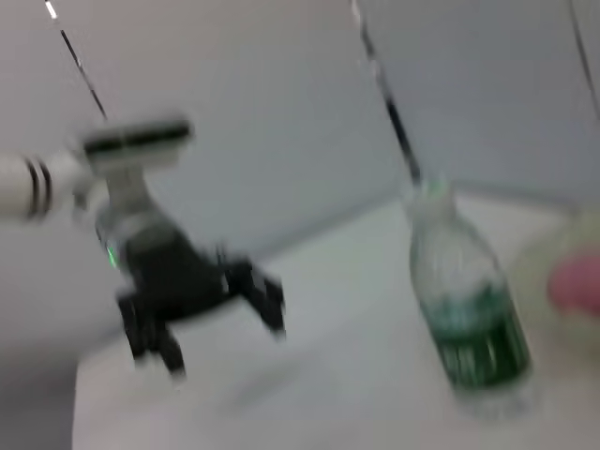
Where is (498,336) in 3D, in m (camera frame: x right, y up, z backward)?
(0.122, -0.070, -0.362)

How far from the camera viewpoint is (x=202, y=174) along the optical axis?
862mm

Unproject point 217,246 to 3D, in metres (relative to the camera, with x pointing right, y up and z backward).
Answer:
(-0.138, -0.031, -0.886)

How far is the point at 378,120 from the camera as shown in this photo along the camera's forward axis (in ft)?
3.028

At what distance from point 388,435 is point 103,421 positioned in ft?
1.141

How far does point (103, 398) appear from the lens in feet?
2.201

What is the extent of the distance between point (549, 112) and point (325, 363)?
1.175 feet

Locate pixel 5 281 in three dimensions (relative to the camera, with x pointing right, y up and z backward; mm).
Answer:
(-419, -77, -799)

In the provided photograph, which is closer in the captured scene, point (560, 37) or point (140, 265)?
point (140, 265)

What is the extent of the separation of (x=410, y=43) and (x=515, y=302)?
477 millimetres

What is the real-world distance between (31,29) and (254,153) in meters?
0.341

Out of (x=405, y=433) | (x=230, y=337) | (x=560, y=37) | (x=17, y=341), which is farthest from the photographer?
(x=17, y=341)

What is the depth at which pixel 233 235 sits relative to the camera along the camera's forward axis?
0.896 metres

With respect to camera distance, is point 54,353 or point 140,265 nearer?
point 140,265

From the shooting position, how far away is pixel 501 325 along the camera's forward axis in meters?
0.362

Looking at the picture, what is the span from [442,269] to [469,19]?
417 millimetres

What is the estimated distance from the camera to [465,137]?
0.784m

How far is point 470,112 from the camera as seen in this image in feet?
2.450

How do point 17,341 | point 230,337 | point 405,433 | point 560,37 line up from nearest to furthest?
point 405,433 < point 560,37 < point 230,337 < point 17,341

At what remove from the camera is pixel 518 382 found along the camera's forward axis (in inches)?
14.79

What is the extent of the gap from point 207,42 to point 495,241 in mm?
488

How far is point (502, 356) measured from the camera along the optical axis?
367mm

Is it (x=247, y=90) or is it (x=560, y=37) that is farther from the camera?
(x=247, y=90)
